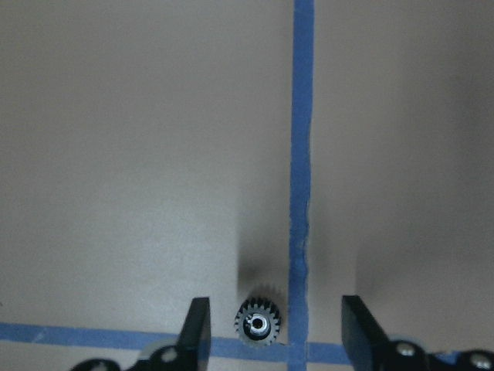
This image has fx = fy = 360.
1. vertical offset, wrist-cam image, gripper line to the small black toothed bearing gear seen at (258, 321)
down by 0.9 cm
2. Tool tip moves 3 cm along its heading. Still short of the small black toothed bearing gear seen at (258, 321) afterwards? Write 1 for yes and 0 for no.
0
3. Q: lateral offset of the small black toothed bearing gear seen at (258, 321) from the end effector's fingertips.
left by 0.7 cm
